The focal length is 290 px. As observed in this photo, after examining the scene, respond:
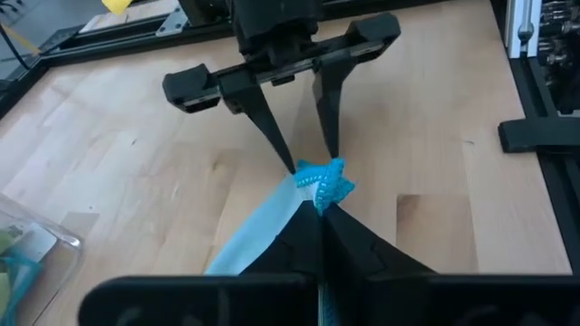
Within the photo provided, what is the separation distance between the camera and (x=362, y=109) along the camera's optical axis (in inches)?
10.84

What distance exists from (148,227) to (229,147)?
0.106m

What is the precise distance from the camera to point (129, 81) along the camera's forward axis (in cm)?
44.2

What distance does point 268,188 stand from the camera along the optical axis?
10.00 inches

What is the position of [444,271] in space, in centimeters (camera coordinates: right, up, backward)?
(9.4, -6.5, -18.0)

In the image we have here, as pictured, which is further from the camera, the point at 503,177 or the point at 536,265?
the point at 503,177

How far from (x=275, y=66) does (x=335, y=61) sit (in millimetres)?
45

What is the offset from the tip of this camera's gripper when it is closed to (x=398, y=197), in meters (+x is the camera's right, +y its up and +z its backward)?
(0.068, -0.004, -0.106)

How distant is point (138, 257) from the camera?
25.1cm

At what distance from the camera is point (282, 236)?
76 mm

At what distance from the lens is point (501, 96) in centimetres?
23.9

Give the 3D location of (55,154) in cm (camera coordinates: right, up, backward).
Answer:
(-31.2, 1.5, -38.2)

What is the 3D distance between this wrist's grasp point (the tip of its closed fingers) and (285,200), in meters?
0.123

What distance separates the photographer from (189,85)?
20.7 centimetres

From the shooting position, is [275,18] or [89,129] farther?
[89,129]

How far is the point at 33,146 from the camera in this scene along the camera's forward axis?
41.2 centimetres

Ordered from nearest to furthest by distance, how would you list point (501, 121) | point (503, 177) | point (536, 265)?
point (536, 265), point (503, 177), point (501, 121)

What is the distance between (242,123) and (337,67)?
0.431ft

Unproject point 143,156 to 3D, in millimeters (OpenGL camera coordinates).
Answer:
(-167, 11, -328)

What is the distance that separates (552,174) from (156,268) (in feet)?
0.983

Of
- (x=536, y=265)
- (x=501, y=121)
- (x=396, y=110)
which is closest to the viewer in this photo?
(x=536, y=265)

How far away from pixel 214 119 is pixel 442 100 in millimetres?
231

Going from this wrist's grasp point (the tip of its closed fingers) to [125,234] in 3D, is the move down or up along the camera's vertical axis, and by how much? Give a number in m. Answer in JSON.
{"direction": "down", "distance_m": 0.045}

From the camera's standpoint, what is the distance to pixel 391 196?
0.218 m

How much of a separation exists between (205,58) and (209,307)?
16.98 inches

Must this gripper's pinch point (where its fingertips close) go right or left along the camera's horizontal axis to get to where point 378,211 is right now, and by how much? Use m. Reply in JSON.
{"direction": "right", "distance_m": 0.052}
